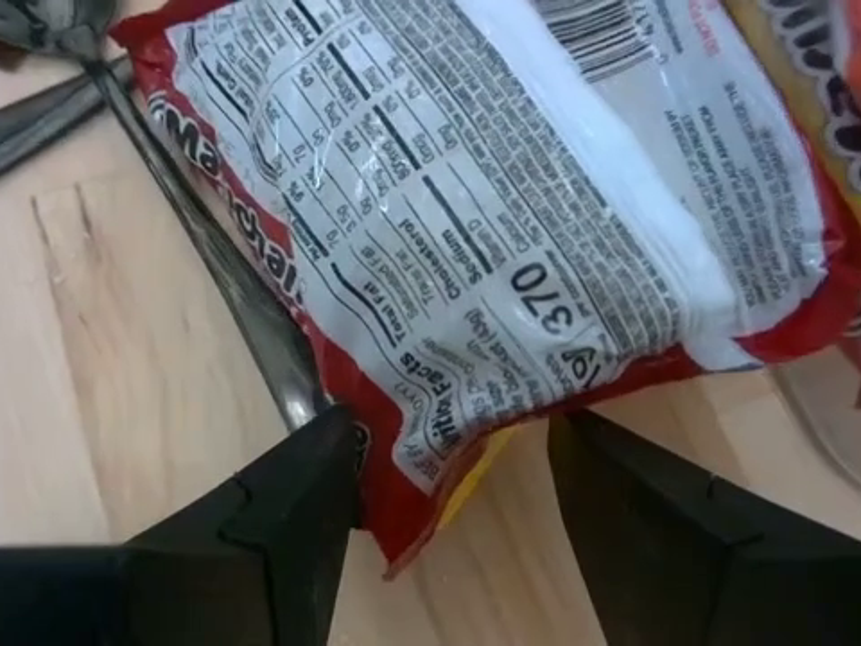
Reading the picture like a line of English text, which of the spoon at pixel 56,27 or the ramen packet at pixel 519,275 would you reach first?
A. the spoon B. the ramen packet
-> A
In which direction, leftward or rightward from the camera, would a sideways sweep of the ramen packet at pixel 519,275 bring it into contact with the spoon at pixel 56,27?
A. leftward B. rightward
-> A
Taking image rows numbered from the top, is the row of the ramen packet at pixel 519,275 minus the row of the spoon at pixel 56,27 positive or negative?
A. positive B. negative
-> A
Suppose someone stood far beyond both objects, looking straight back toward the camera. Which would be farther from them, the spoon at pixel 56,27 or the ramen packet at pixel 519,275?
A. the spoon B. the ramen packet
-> B
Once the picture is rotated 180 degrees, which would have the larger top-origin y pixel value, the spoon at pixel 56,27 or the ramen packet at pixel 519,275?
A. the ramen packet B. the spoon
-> B
